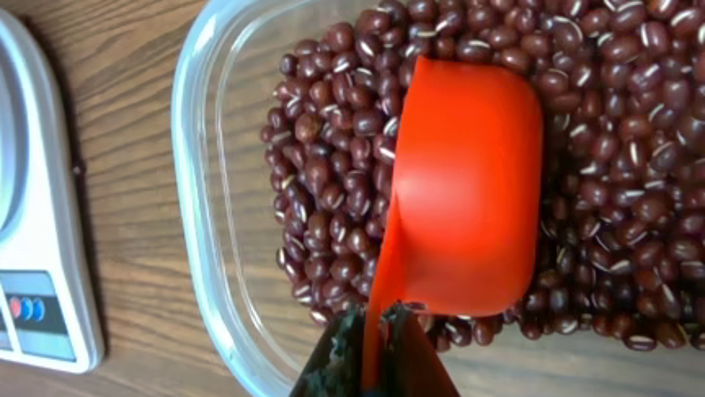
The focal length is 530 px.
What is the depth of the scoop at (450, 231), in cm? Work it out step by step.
Physical size ≈ 3.2 cm
Edge pixels: (388, 220), (532, 246)
Apparent size = √((532 − 388)² + (246 − 220)²) = 146 px
Depth = focal length × physical size / apparent size = 530 × 3.2 / 146 = 11.6 cm
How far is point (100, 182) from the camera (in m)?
0.29
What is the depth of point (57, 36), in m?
0.30
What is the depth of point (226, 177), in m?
0.24
